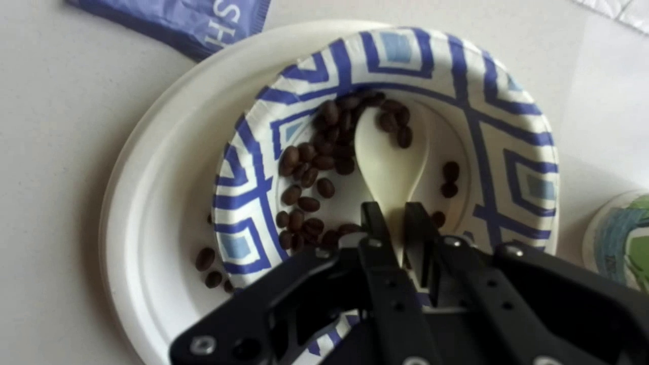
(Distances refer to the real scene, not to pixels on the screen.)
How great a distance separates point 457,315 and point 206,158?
130 millimetres

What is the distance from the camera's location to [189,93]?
0.162 m

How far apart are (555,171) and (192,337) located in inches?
6.04

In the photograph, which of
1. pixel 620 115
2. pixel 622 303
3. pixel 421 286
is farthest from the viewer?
pixel 620 115

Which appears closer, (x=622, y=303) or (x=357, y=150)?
(x=622, y=303)

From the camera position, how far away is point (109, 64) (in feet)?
0.537

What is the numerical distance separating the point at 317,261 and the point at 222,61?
95 millimetres

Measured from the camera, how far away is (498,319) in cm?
8.4

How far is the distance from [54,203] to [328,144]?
135 mm

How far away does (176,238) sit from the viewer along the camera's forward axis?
18.6 centimetres

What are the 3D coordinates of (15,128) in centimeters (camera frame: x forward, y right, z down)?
(16.7, -14.0, -2.6)

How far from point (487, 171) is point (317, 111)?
0.086 m

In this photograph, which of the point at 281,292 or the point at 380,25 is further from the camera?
the point at 380,25

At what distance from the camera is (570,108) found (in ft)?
0.652

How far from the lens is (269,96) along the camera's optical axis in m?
0.139

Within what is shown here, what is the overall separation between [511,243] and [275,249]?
0.334 feet

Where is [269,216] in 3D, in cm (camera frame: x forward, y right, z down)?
(17.8, -2.7, 1.5)

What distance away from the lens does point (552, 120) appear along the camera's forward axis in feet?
0.655

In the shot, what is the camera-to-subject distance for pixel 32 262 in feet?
0.610

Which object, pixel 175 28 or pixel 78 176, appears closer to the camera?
pixel 175 28

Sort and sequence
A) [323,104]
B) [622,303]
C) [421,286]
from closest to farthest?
1. [622,303]
2. [421,286]
3. [323,104]

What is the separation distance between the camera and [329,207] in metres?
0.192

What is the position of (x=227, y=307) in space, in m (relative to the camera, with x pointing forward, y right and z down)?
(0.096, -0.026, 0.032)
